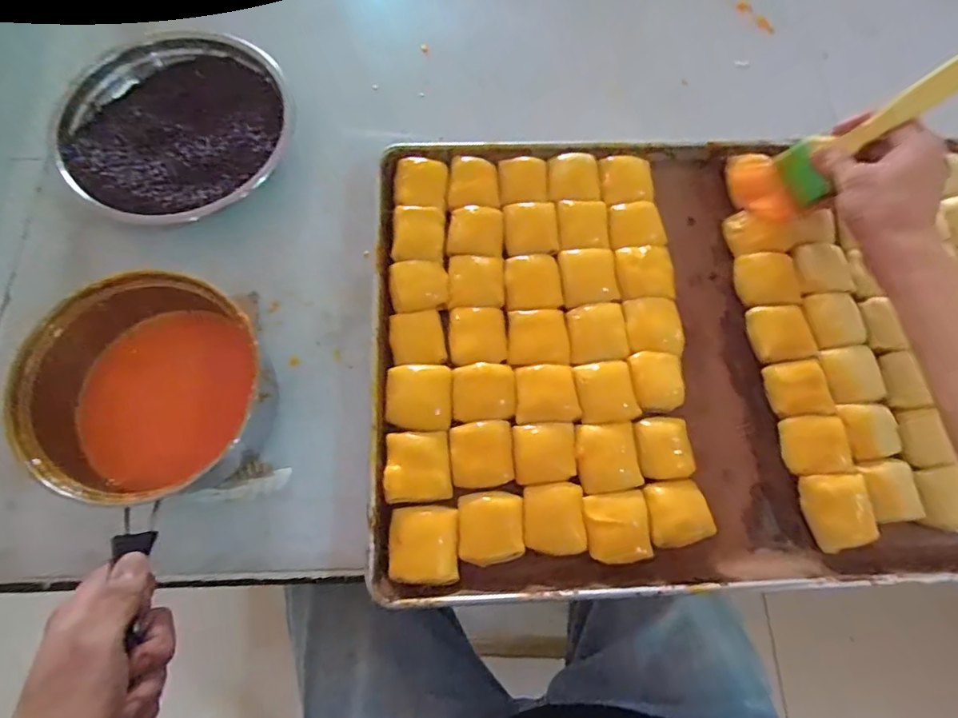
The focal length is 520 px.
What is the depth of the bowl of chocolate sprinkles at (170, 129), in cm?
48.8
